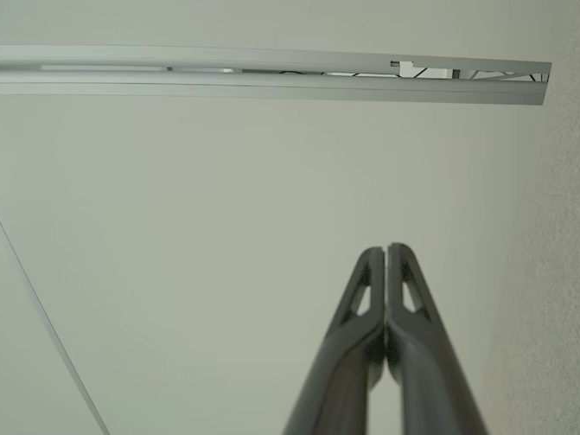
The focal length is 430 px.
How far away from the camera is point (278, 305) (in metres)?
0.89

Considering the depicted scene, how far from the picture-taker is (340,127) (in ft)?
2.25

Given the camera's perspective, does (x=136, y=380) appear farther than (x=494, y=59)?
Yes

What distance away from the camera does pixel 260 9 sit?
637mm

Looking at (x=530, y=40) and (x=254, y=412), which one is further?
(x=254, y=412)

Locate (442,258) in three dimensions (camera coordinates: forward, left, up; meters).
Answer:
(0.783, -0.291, -0.078)

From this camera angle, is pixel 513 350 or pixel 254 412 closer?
pixel 513 350

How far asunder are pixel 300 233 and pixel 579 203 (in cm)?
58.4

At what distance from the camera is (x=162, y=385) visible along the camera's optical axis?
1.03 metres

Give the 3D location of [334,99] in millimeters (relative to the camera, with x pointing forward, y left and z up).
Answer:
(663, -68, 184)

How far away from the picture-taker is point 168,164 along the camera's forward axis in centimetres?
76.6

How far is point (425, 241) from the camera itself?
2.531 ft

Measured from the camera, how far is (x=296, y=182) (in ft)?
2.47

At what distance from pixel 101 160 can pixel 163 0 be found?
0.918 ft

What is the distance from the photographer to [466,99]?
0.64m

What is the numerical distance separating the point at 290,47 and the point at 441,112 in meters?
0.25

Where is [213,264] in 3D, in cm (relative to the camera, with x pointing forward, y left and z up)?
(85.6, 14.0, -8.7)

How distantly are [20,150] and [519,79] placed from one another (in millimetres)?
814

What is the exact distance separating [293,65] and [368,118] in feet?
0.46

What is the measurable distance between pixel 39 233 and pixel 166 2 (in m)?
0.48

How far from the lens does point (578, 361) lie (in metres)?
0.24

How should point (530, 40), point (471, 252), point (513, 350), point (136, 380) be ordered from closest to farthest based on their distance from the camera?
1. point (513, 350)
2. point (530, 40)
3. point (471, 252)
4. point (136, 380)

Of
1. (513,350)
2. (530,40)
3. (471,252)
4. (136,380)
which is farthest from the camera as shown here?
(136,380)
